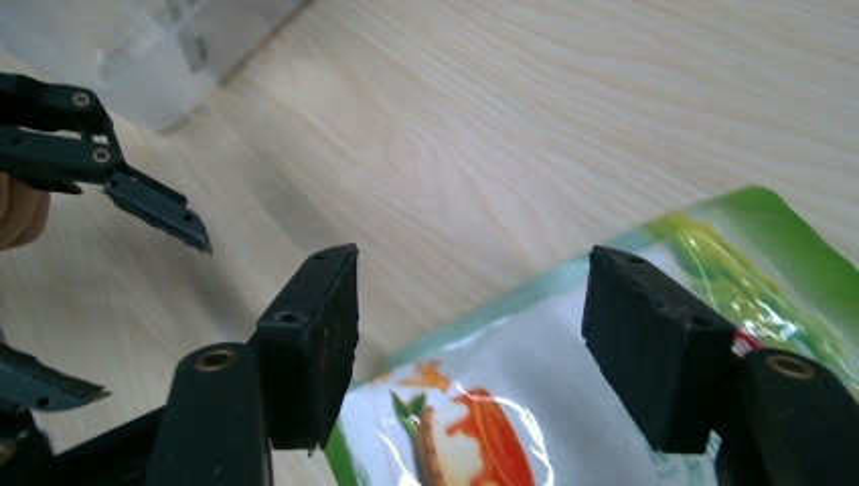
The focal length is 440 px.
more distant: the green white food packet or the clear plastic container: The clear plastic container.
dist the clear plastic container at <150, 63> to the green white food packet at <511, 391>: 27.9 centimetres.
